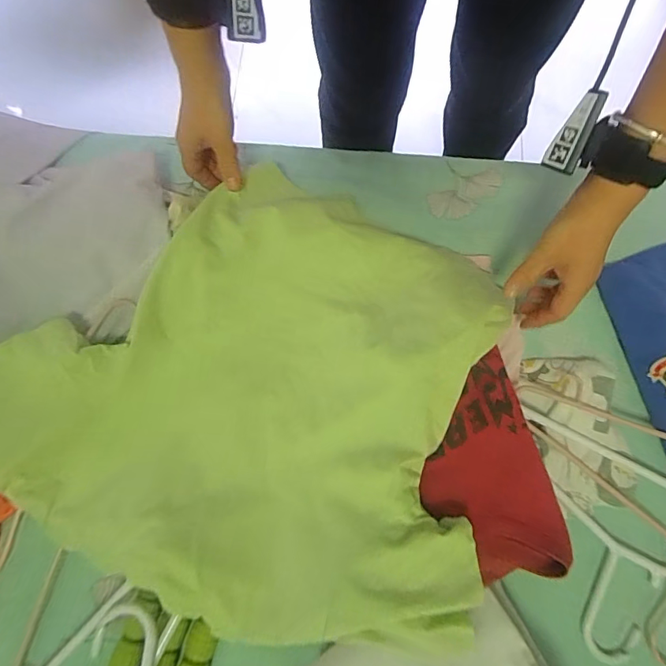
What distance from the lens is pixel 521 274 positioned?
0.408 meters

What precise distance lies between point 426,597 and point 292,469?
164mm

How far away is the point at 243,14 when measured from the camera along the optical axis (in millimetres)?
399

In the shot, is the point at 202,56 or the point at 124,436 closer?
the point at 202,56

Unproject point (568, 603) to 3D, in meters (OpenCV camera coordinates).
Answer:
(0.239, 0.270, 0.463)

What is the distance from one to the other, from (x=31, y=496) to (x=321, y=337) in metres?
0.310

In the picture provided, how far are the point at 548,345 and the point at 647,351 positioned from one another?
9.9cm

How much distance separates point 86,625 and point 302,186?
485mm

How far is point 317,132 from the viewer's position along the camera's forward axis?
3.463ft

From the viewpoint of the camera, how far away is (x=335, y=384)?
0.481m

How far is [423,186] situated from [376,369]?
247 mm

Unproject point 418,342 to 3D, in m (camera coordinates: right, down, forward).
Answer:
(0.085, 0.008, 0.448)

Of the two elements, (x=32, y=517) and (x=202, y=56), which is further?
(x=32, y=517)

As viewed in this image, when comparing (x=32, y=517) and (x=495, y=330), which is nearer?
(x=495, y=330)

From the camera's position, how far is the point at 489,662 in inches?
15.91

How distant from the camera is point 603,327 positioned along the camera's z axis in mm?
498

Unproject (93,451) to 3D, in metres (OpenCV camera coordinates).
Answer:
(-0.229, 0.112, 0.477)

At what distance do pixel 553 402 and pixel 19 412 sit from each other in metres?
0.517

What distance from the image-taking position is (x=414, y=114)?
0.871 m

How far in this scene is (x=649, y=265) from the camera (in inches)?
19.09

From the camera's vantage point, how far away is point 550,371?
48.3 centimetres
